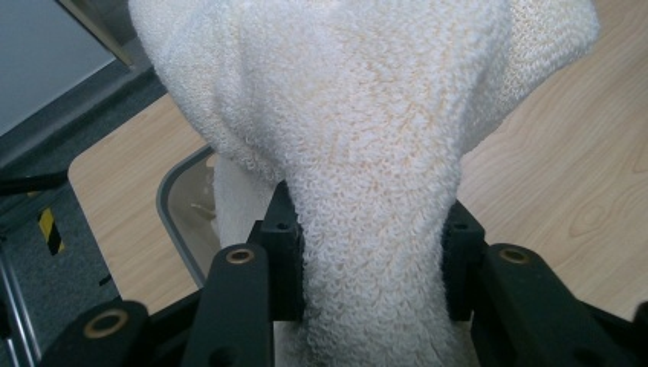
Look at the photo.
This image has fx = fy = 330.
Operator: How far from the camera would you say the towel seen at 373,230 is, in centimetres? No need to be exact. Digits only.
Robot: 8
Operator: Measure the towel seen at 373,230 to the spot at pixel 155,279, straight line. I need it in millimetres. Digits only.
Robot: 370
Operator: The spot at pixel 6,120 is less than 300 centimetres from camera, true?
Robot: yep
